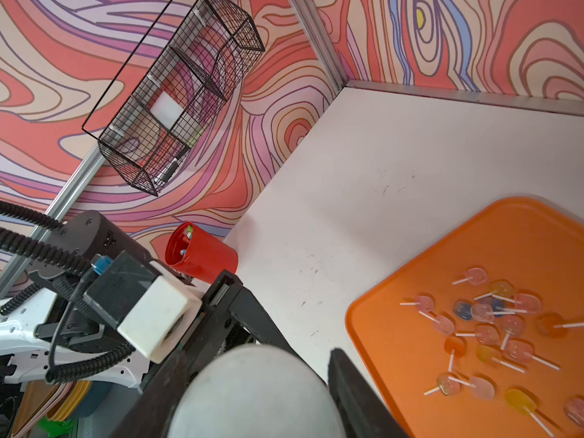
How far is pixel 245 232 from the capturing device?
709mm

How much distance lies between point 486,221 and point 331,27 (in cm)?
55.9

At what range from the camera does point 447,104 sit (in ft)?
1.78

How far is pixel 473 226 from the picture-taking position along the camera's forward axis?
0.41 meters

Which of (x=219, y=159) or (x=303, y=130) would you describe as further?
(x=303, y=130)

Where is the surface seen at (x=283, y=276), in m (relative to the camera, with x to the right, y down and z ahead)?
(-0.024, 0.118, 0.566)

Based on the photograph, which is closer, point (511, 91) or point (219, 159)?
point (511, 91)

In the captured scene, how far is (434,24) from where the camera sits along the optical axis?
0.49 meters

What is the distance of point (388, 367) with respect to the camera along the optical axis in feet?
1.27

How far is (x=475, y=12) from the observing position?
44.0 centimetres

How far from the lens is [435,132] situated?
52.8cm

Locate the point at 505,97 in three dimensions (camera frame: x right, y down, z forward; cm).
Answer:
(37.1, -20.0, 50.1)

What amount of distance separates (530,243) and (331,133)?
45.1cm

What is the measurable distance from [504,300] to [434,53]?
437 mm

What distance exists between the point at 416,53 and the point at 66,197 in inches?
32.13

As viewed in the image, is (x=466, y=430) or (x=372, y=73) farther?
(x=372, y=73)

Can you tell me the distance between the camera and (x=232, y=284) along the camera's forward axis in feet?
0.65

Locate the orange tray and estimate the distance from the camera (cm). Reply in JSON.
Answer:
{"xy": [559, 248], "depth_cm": 35.7}
